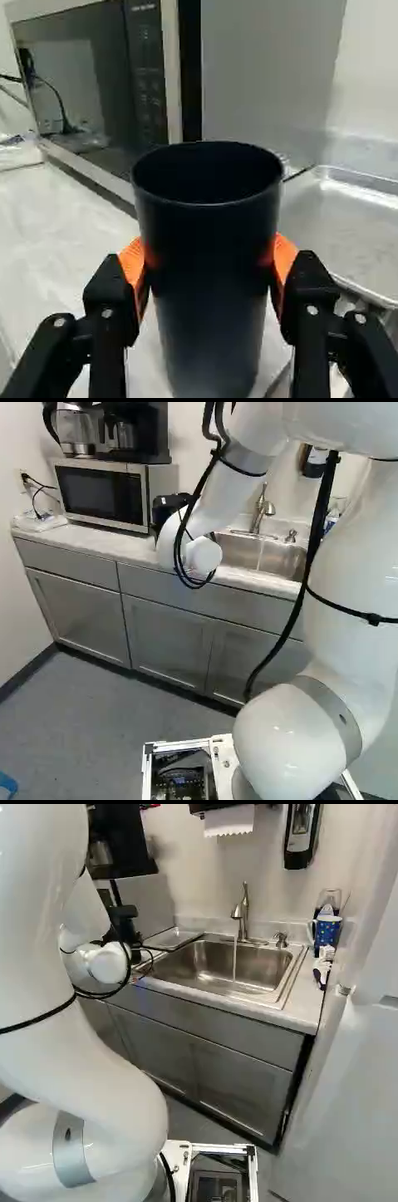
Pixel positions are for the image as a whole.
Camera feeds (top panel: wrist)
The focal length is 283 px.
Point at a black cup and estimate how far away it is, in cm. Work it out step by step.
Location: (213, 298)
Edges: (148, 279), (269, 279)
Size in the image = 269 - 148 = 121 px
True size ≈ 6.2 cm
Depth = focal length · true size / size in the image = 283 · 6.2 / 121 = 14.5 cm
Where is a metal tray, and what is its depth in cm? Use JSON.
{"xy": [369, 227], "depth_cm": 43.2}
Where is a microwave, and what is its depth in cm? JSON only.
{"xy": [262, 49], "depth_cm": 34.2}
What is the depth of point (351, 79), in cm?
55.3
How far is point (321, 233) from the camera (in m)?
0.41
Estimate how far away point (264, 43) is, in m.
0.34
